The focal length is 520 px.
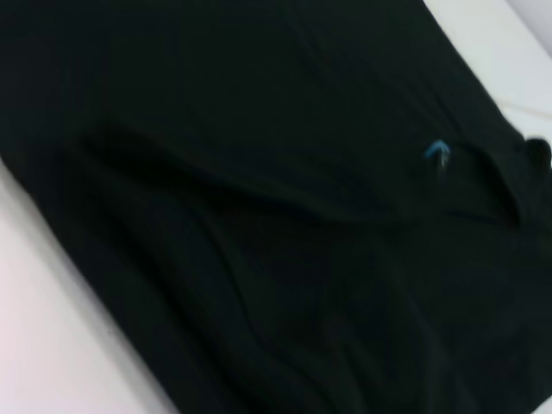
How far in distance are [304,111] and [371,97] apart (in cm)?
8.7

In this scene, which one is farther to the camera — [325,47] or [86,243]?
[325,47]

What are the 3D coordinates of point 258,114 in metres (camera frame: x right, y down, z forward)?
(-0.007, -0.056, 0.306)

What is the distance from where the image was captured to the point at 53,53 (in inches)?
9.50

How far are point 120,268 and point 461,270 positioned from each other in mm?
223

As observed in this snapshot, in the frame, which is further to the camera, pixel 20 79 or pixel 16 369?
pixel 20 79

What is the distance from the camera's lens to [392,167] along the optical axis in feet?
1.171

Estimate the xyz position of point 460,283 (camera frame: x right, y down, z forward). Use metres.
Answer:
(0.116, 0.045, 0.324)

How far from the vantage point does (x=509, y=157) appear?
48.2 centimetres

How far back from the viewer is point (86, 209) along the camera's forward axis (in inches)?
8.16

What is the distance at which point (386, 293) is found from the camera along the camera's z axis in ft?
0.898

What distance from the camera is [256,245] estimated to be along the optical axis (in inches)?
9.66

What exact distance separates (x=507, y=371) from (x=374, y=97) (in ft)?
0.693

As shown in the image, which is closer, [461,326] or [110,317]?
[110,317]

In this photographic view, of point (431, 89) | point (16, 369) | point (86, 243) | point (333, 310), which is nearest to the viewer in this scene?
point (16, 369)

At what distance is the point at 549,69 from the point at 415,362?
694mm

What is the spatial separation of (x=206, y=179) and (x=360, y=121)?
163mm

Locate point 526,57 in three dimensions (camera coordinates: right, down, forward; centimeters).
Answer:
(36.3, -21.7, 75.2)

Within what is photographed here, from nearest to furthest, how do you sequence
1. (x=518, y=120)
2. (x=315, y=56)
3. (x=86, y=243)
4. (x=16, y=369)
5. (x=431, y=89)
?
(x=16, y=369)
(x=86, y=243)
(x=315, y=56)
(x=431, y=89)
(x=518, y=120)

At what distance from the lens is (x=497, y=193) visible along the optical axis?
0.426 m

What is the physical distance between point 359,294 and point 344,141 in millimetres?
118

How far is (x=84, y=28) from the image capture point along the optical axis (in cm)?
26.1

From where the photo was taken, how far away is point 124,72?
0.260m
